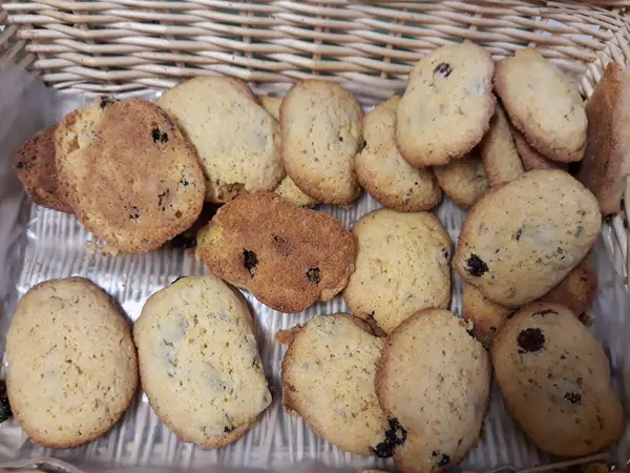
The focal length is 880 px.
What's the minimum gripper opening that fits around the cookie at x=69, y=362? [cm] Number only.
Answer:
5.2
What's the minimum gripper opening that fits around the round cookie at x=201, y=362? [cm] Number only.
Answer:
4.8
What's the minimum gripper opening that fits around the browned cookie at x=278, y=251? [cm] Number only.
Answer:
4.3
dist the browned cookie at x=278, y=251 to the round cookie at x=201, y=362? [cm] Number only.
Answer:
5.7
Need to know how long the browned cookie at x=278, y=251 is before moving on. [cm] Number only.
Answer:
6.7
